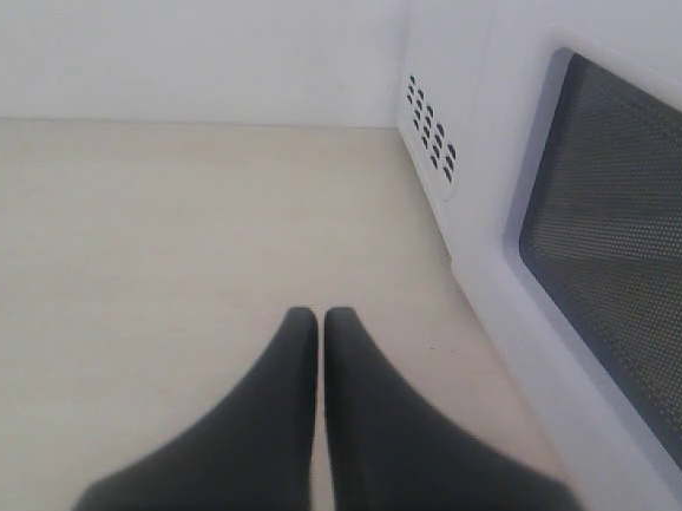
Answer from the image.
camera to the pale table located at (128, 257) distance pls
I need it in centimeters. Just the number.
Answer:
45.2
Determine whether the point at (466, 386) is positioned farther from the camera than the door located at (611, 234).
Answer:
Yes.
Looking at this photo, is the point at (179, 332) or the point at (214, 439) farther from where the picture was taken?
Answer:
point at (179, 332)
